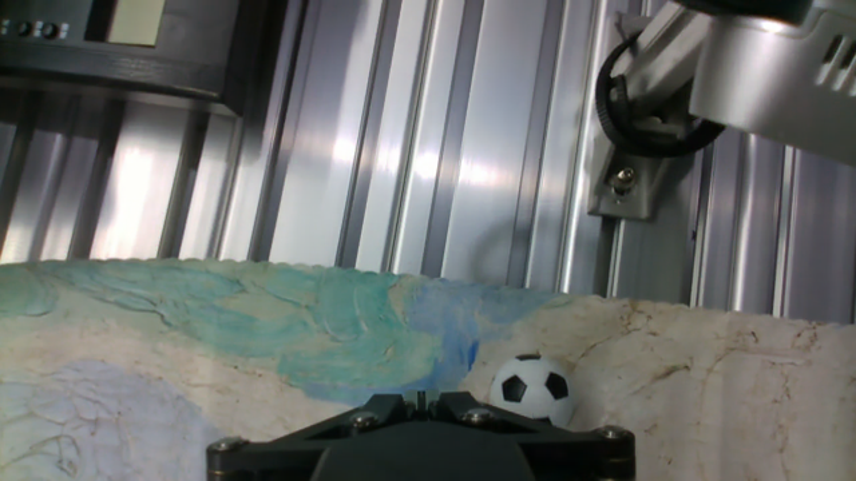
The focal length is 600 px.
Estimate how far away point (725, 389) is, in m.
0.27
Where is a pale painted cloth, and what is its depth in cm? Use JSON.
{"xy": [167, 354], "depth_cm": 26.6}
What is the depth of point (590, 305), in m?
0.28
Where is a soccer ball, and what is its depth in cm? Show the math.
Position in the image: (530, 388)
Edge pixels: (496, 373), (574, 399)
Span in the image = √((574 - 496)² + (399 - 373)²) = 82 px
Real span ≈ 3.2 cm
Depth = focal length × real span / span in the image = 600 × 3.2 / 82 = 23.4 cm
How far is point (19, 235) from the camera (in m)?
0.27
